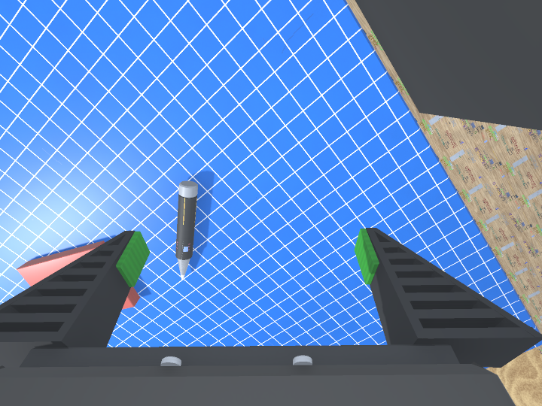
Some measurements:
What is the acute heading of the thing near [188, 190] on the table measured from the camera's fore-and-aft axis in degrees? 10
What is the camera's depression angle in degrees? 67
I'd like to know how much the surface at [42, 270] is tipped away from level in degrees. 0
